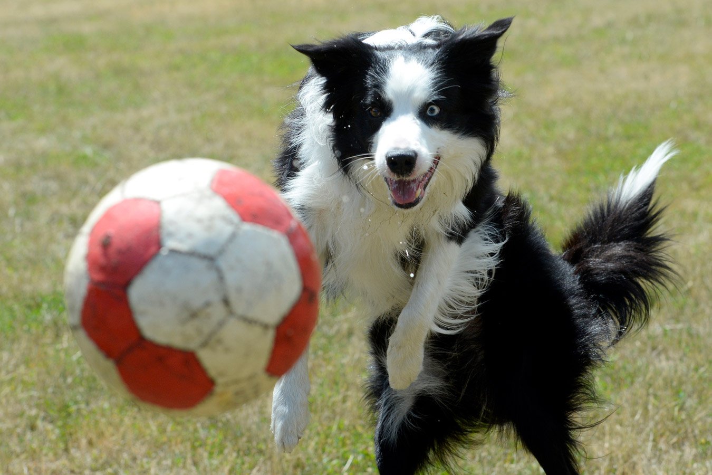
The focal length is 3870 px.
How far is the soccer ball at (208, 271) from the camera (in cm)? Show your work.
Edge pixels: (192, 158), (192, 415)
Actual size ≈ 23.0 cm
Size in the image = 415 − 158 = 257 px
Depth = focal length × actual size / size in the image = 3870 × 23.0 / 257 = 346.3 cm
